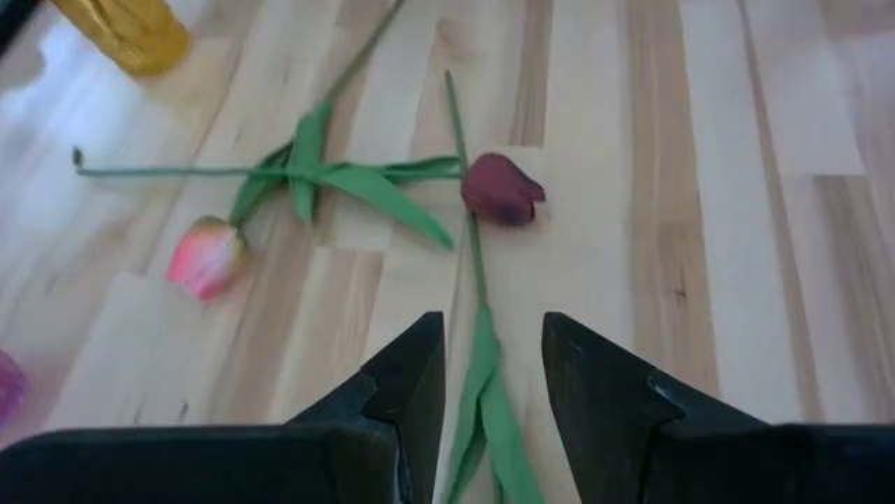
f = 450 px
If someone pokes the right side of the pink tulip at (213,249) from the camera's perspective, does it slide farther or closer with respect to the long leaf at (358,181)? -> farther
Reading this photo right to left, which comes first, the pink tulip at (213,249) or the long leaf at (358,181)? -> the long leaf
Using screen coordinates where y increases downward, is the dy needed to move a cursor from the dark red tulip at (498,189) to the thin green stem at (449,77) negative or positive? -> negative
